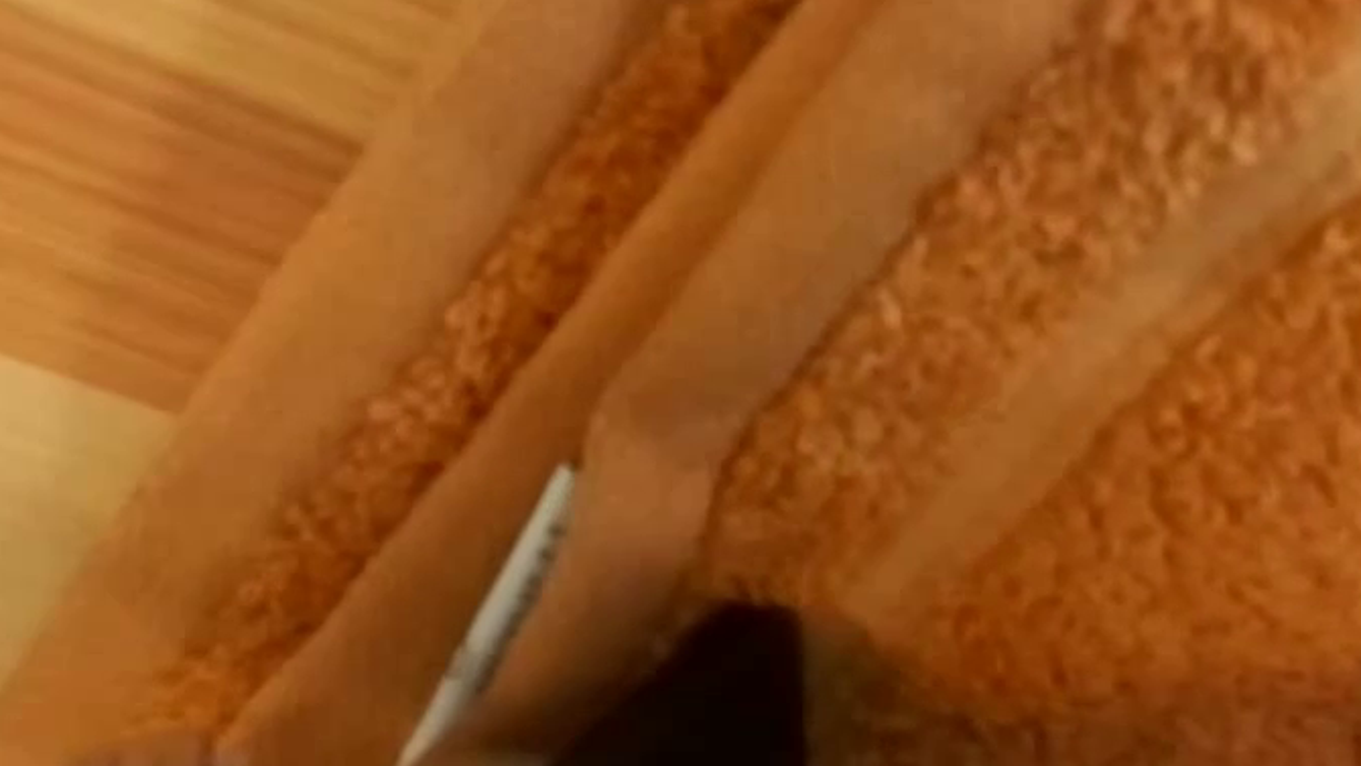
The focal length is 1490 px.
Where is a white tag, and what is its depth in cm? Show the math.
Position in the image: (535, 551)
Endpoints: (432, 742), (576, 476)
Apparent size = sqrt((576 - 432)^2 + (742 - 476)^2) = 302 px
True size ≈ 2.9 cm
Depth = focal length * true size / apparent size = 1490 * 2.9 / 302 = 14.3 cm
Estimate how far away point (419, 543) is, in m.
0.136
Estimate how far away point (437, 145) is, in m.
0.129
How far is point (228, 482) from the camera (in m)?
0.136
